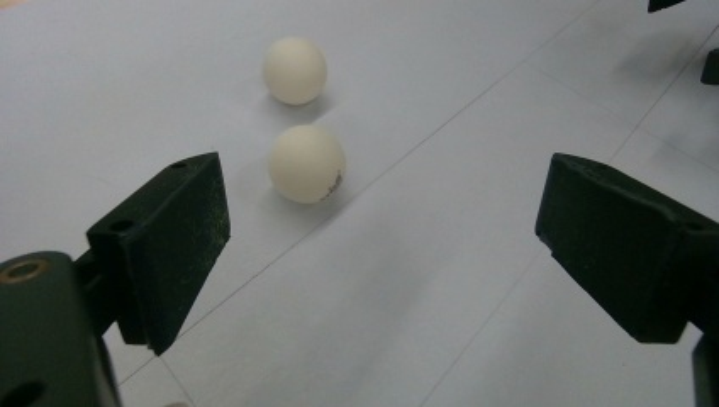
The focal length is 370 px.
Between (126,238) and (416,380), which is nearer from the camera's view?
(126,238)

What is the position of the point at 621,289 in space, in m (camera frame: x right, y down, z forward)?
(0.053, 0.017, 0.074)

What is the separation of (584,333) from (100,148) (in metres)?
0.276

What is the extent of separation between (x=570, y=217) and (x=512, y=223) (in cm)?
12.3

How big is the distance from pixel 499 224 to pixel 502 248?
0.048ft

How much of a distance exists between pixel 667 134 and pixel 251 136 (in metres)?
0.281

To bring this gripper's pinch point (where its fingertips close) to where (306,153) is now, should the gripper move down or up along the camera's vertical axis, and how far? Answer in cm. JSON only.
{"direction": "up", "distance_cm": 1.9}

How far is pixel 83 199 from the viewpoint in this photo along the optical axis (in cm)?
19.3

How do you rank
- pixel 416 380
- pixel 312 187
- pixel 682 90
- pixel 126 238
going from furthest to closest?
pixel 682 90, pixel 312 187, pixel 416 380, pixel 126 238

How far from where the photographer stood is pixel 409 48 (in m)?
0.283

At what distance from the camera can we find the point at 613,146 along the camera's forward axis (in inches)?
9.60

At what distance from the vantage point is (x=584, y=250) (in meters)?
0.083

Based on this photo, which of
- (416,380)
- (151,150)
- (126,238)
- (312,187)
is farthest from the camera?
(151,150)

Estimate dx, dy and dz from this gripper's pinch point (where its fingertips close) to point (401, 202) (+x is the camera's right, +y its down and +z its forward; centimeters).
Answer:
(1.9, 0.4, 9.8)

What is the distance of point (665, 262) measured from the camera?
0.212 feet

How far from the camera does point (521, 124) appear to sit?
0.248 meters

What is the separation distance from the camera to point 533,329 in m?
0.173

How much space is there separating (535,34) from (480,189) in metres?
0.179

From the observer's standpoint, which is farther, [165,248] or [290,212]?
[290,212]

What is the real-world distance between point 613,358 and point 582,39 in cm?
26.3

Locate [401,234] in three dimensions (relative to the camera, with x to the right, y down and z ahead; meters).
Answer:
(0.022, 0.017, 0.195)

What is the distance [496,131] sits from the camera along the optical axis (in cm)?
24.2

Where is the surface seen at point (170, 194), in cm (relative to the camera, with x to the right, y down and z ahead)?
(-3.8, -0.2, 7.4)

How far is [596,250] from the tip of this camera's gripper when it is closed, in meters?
0.057

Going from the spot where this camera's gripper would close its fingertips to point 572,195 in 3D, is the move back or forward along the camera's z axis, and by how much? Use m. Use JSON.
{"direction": "back", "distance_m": 0.022}

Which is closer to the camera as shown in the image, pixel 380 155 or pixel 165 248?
pixel 165 248

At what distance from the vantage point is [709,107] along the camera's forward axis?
272 mm
